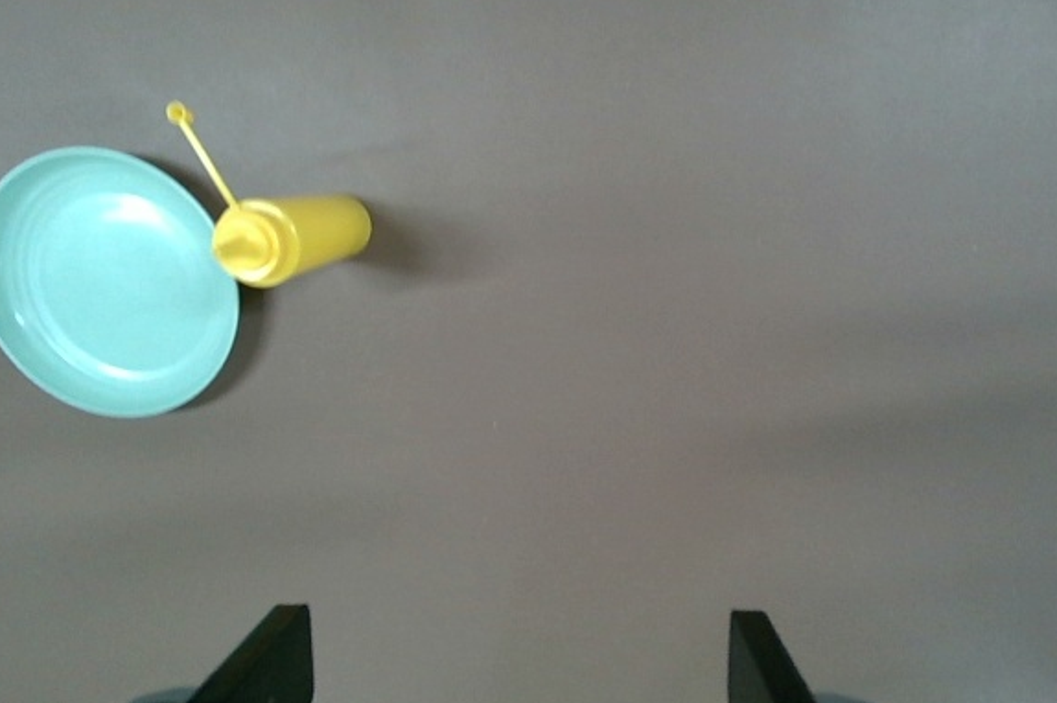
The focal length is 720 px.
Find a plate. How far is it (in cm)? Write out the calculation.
Position in the image: (109, 299)
Edges: (109, 149), (109, 414)
Size in the image = 414 - 149 = 265 px
Real size: about 19.9 cm
Distance from the camera = focal length * real size / size in the image = 720 * 19.9 / 265 = 54.1 cm
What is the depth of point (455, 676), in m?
0.622
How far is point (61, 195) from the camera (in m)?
0.522
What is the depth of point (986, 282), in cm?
51.9
